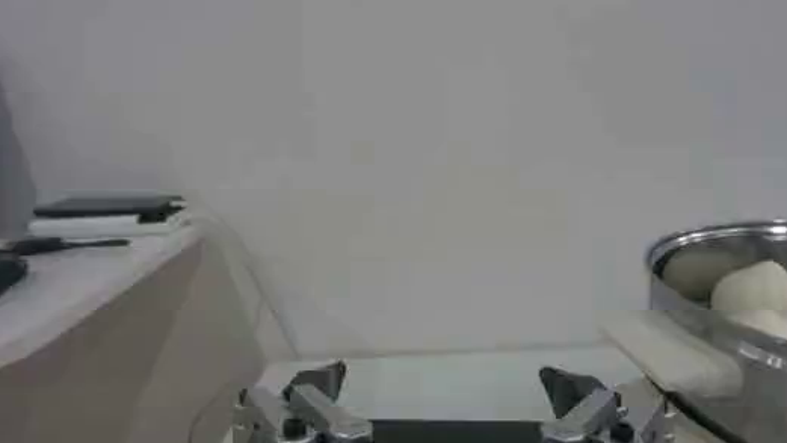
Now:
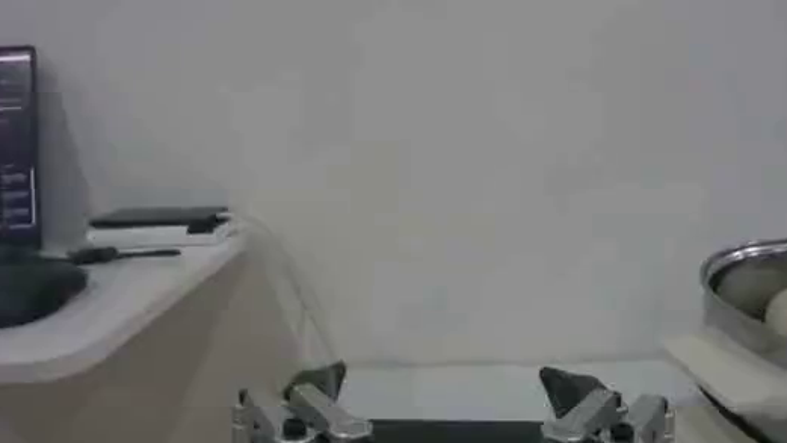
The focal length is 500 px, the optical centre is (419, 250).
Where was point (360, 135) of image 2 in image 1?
[317, 122]
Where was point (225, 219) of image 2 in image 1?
[179, 208]
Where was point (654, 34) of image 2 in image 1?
[609, 22]
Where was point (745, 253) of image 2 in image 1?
[689, 238]
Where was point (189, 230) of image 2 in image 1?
[140, 219]
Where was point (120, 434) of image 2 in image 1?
[74, 430]
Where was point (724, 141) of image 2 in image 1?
[676, 129]
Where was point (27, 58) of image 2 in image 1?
out of view
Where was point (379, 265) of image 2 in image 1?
[339, 254]
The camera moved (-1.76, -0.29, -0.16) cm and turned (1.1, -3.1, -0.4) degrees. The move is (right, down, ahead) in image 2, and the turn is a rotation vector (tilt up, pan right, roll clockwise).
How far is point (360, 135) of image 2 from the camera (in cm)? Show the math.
Same point in image 1: (317, 122)
Lens distortion: small
With the camera's turn undone = (317, 122) rotated by (-1.1, 3.1, 0.4) degrees = (346, 133)
Parallax in x = 346 - 360 = -14 px
Pixels from centre = 346 - 419 = -73 px
Depth = (focal length * move right - pixels from centre * move ahead) / parallax = (500 * (-1.76) - (-73) * (-0.16)) / (-14) = (-880 - 11.68) / (-14) = -891.68 / (-14) = 63.7 cm
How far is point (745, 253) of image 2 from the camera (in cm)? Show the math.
Same point in image 1: (689, 238)
Lens distortion: small
With the camera's turn undone = (689, 238) rotated by (-1.1, 3.1, 0.4) degrees = (725, 249)
Parallax in x = 725 - 745 = -20 px
Pixels from centre = 725 - 419 = 306 px
Depth = (focal length * move right - pixels from centre * move ahead) / parallax = (500 * (-1.76) - 306 * (-0.16)) / (-20) = (-880 - (-48.96)) / (-20) = -831.04 / (-20) = 41.6 cm
